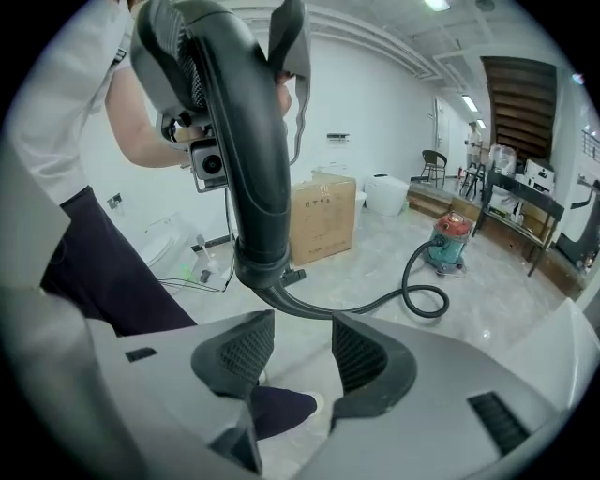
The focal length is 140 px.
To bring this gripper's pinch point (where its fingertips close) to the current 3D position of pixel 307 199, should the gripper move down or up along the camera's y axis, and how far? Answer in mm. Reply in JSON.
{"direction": "up", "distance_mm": 332}

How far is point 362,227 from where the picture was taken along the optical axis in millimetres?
1628

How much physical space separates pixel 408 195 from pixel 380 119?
1.38 metres

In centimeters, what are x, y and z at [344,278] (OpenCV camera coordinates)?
(32.1, 28.8, 103.1)

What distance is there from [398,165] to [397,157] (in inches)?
5.88

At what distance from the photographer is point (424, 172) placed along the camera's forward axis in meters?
2.33

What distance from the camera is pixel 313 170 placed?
1.67 m

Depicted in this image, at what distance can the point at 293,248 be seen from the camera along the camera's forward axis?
3.619 feet

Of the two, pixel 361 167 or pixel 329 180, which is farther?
pixel 361 167

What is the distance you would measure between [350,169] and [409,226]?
111.1 cm

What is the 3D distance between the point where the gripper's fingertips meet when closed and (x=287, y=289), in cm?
97.1

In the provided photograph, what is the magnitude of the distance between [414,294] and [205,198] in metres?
2.15

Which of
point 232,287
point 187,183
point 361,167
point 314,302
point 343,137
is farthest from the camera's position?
point 361,167

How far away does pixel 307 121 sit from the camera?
1355mm

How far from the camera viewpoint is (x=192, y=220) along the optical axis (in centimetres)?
143.8

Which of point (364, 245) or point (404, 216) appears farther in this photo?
point (404, 216)

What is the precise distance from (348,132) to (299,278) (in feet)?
6.26

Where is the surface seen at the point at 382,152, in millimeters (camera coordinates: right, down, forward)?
(1264, -1409, 1853)

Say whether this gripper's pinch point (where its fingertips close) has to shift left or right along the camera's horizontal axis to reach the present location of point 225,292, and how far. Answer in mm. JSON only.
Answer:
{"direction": "left", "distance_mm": 622}

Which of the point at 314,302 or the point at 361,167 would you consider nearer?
the point at 314,302

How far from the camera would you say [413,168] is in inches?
87.62

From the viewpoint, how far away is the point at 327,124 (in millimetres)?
1437

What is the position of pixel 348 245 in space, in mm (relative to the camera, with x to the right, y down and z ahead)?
(426, 38, 1272)

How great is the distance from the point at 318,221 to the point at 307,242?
185mm

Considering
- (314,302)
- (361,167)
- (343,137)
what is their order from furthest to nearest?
(361,167) > (343,137) > (314,302)

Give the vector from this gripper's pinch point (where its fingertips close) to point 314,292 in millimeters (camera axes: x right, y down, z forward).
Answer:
(94, 311, 866)

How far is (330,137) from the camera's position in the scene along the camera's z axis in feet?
4.99
